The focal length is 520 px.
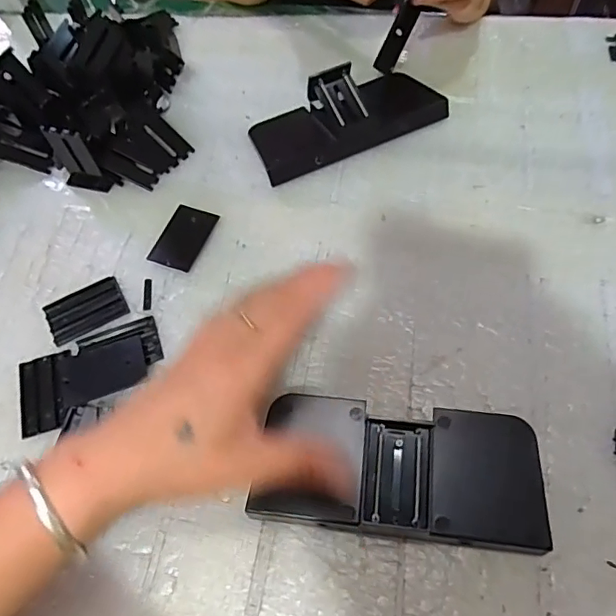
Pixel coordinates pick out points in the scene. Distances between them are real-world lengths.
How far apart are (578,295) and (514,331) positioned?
5.5 centimetres

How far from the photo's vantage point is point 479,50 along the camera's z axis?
0.49 m

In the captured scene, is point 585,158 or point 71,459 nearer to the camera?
point 71,459

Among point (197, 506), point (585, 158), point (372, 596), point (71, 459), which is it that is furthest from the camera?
point (585, 158)

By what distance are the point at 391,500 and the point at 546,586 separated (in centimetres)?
9.7

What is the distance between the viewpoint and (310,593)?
0.29 meters

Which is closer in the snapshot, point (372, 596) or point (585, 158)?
point (372, 596)

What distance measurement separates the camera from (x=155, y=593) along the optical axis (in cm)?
29.4

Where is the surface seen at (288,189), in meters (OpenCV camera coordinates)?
(-0.016, -0.097, 0.423)

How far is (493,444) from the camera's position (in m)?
0.30

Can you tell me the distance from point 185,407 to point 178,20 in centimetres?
45.4

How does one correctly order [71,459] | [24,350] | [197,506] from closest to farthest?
[71,459], [197,506], [24,350]

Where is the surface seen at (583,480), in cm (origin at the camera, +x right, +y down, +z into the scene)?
(16.5, 10.4, 31.1)

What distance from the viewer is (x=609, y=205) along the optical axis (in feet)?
1.31

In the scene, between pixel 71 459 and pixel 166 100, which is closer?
pixel 71 459

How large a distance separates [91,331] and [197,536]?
0.16 metres

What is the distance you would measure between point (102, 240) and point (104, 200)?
0.04m

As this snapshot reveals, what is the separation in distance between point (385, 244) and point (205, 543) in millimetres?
239

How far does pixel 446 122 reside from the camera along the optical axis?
446 mm

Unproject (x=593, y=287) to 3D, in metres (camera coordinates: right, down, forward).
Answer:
(0.203, -0.014, 0.368)

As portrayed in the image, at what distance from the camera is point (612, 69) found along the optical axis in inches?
18.47

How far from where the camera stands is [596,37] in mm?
490

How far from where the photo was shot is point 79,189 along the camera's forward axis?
17.39 inches
